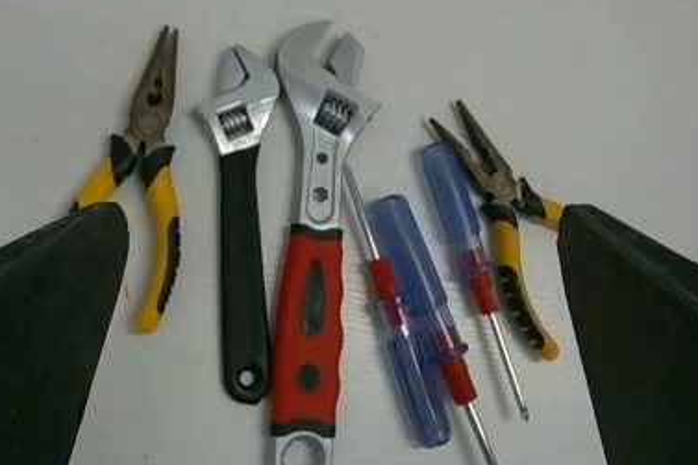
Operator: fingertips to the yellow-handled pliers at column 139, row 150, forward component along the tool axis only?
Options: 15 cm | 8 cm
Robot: 15 cm
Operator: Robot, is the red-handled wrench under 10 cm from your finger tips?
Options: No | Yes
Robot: No
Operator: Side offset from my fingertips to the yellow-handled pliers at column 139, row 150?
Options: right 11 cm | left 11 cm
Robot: left 11 cm
